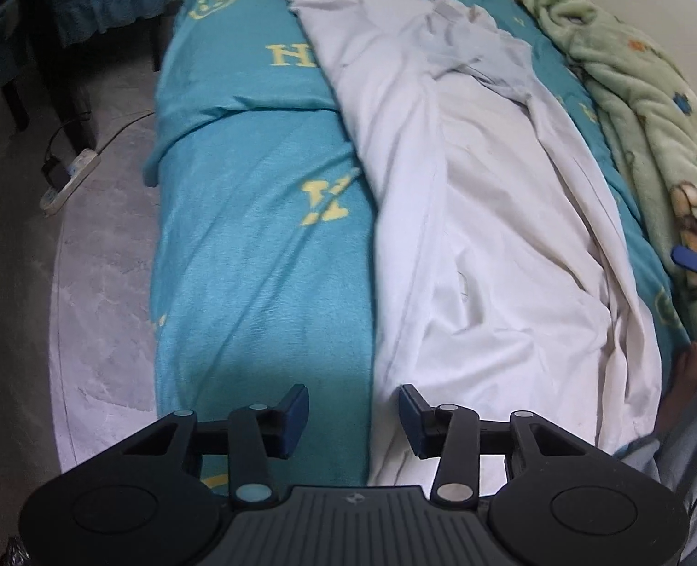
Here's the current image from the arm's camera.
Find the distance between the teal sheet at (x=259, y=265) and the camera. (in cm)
20.9 centimeters
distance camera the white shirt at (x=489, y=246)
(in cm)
24.0 centimeters
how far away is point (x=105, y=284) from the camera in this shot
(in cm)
54.6 centimeters
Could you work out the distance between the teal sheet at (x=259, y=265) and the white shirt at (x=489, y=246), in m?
0.164 meters
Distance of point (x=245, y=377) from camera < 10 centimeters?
no
